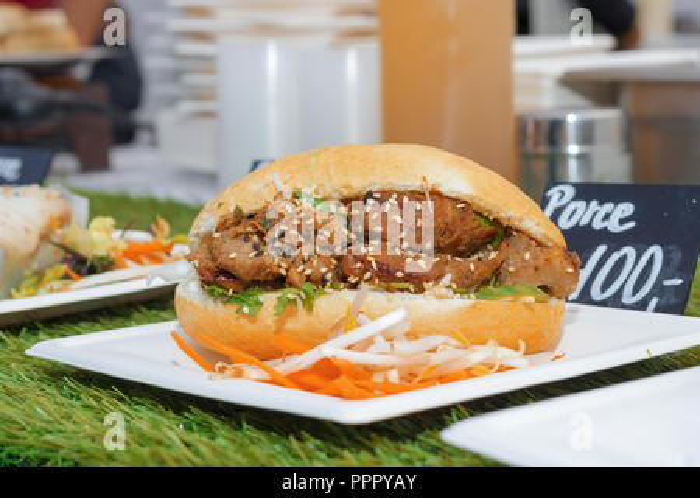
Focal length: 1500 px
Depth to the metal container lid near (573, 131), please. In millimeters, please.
892
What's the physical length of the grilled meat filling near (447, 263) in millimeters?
150
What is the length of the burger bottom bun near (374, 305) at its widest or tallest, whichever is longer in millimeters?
147
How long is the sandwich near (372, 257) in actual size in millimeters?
150
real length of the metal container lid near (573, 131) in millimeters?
63
